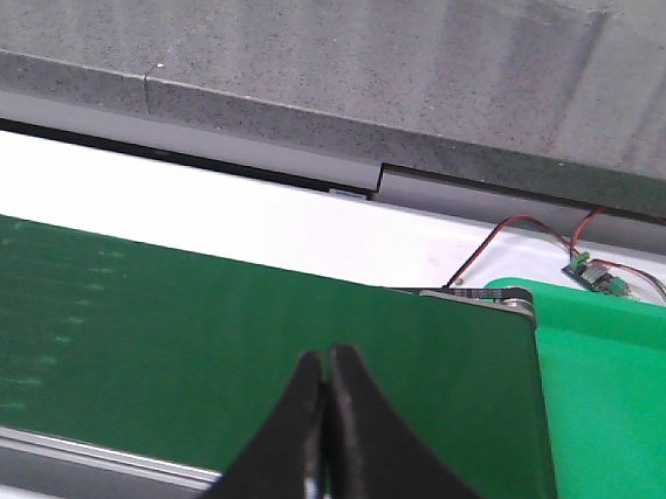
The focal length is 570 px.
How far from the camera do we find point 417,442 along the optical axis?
0.080 metres

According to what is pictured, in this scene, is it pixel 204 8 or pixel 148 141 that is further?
pixel 204 8

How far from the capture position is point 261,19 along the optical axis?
0.653m

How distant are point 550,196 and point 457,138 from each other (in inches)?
4.56

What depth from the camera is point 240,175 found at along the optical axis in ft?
1.935

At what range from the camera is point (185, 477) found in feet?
0.956

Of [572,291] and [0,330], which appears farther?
[572,291]

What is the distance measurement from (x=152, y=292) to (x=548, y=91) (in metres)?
0.454

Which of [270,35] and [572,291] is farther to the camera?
[270,35]

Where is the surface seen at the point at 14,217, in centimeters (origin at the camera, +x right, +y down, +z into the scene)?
(-22.2, -2.2, 40.0)

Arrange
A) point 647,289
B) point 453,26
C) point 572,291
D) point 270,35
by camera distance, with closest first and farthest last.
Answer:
point 572,291 < point 647,289 < point 270,35 < point 453,26

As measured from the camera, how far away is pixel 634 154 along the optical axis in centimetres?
52.3

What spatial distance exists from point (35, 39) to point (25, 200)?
0.161 m

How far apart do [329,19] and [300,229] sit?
0.959 ft

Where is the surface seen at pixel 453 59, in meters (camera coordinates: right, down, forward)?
(0.133, -0.211, 0.637)

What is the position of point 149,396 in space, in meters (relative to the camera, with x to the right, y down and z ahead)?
(-0.099, 0.079, 0.313)

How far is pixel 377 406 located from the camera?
89mm

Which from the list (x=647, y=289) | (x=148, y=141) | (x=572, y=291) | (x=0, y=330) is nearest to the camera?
(x=0, y=330)

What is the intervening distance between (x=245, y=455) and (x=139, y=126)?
547 mm

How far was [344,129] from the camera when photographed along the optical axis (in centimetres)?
51.8

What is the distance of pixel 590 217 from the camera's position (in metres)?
0.548

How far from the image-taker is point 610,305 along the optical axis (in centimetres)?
46.4

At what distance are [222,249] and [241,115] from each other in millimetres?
126
